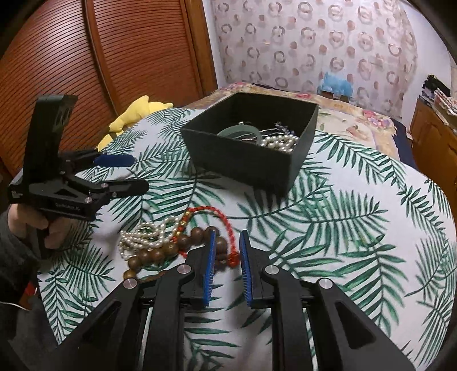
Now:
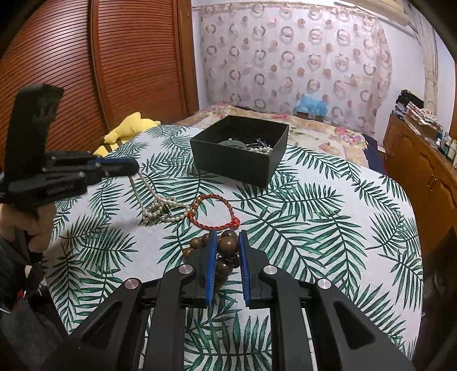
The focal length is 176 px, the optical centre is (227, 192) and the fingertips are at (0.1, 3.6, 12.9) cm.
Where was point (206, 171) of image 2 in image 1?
[206, 170]
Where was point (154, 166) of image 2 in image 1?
[145, 162]
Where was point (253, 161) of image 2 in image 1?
[268, 159]
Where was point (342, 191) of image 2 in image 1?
[387, 204]
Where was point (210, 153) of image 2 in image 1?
[208, 146]
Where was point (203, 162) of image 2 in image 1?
[200, 159]
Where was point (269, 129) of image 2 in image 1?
[292, 111]
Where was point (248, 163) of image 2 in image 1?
[262, 162]
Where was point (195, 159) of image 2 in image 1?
[190, 154]
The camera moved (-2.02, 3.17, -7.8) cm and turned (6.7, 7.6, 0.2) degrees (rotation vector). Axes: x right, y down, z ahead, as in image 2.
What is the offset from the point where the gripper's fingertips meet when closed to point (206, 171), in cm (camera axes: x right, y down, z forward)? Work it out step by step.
In image 1: (206, 170)
Lens distortion: small
Corrected for the turn = (206, 170) rotated by (-6.7, -7.6, -0.2) degrees = (182, 191)
Parallax in x = 182 - 206 = -24 px
Pixels from centre = 182 - 227 = -45 px
Depth = (focal length * move right - pixels from centre * move ahead) / parallax = (176 * (-2.02) - (-45) * (-7.8)) / (-24) = (-355.52 - 351) / (-24) = -706.52 / (-24) = 29.4 cm
Right of the camera = (x - centre x) * depth / focal length = (206 - 227) * 29.4 / 176 = -3.5 cm
Down from the camera = (y - centre y) * depth / focal length = (171 - 192) * 29.4 / 176 = -3.5 cm
Offset = (right, down, depth) - fingertips = (-3.5, -3.5, 29.4) - (0.1, 3.6, 12.9) = (-3.6, -7.1, 16.5) cm
Between the fingers? no
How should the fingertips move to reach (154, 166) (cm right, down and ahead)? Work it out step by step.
In image 1: (145, 162)
Lens distortion: small
Corrected for the turn = (145, 162) rotated by (-6.7, -7.6, -0.2) degrees = (116, 182)
Parallax in x = 116 - 154 = -38 px
Pixels from centre = 116 - 227 = -111 px
Depth = (focal length * move right - pixels from centre * move ahead) / parallax = (176 * (-2.02) - (-111) * (-7.8)) / (-38) = (-355.52 - 865.8) / (-38) = -1221.32 / (-38) = 32.1 cm
Right of the camera ≈ -14.4 cm
Down from the camera ≈ -5.1 cm
Offset = (right, down, depth) - fingertips = (-14.4, -5.1, 32.1) - (0.1, 3.6, 12.9) = (-14.5, -8.7, 19.2) cm
Between the fingers? no
